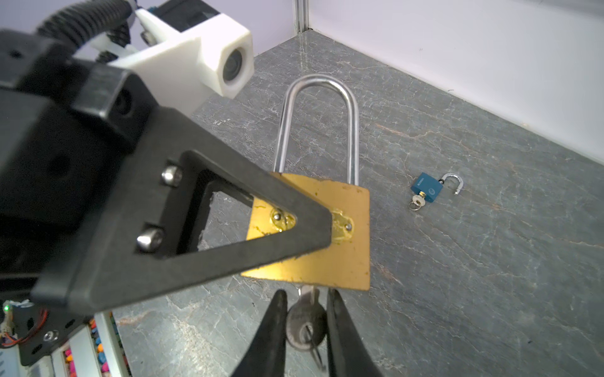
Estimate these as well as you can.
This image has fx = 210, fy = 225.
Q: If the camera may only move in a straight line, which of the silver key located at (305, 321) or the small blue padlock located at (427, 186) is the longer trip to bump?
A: The small blue padlock
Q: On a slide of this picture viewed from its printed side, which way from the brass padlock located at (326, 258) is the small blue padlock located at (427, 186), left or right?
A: Right
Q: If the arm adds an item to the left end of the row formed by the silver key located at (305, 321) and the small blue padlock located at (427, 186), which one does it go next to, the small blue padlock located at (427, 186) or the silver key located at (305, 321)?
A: The silver key
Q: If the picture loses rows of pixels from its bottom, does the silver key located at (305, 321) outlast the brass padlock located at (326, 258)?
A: No
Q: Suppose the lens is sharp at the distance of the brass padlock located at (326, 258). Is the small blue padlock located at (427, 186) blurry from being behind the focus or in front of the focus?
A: Behind the focus
